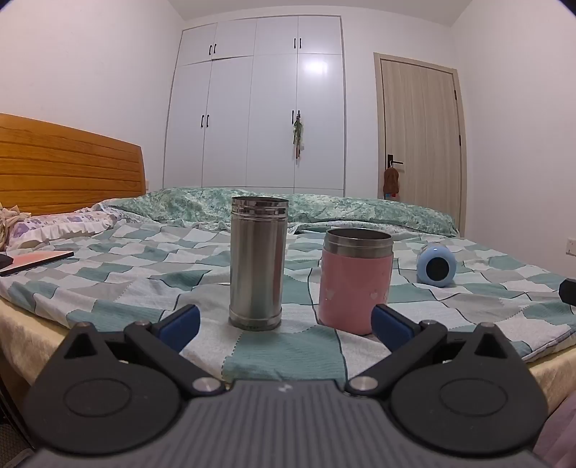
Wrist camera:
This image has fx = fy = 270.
Q: Let me check the distance from the spot at pixel x=140, y=40 to the spot at pixel x=360, y=61. Use m. No need to be exact.
A: 2.1 m.
Q: Can you tell me whether the spot at pixel x=382, y=36 or the spot at pixel x=505, y=161 is closer to the camera?
A: The spot at pixel x=505, y=161.
Q: Please determine how far apart the spot at pixel x=505, y=161 and the spot at pixel x=447, y=290 are. Use m. No need to be exact.
A: 2.0 m.
Q: Is the spot at pixel x=360, y=61 nearer to the point the photo was taken from than the spot at pixel x=140, y=40? (yes/no)
A: No.
Q: Estimate the distance between the camera and the spot at pixel x=447, y=290. Use m. No need to be exact.
A: 0.4 m.
Q: How far is the spot at pixel x=321, y=15 from me, looking through this camera (m)? No need to be exact.
A: 2.1 m.
Q: From this vantage point, how far off is the spot at pixel x=293, y=179 (m)? No need to be exact.
A: 2.3 m.
Q: Distance of the spot at pixel x=382, y=36 relative to the spot at pixel x=293, y=179 (m)? No need to be exact.
A: 1.8 m.
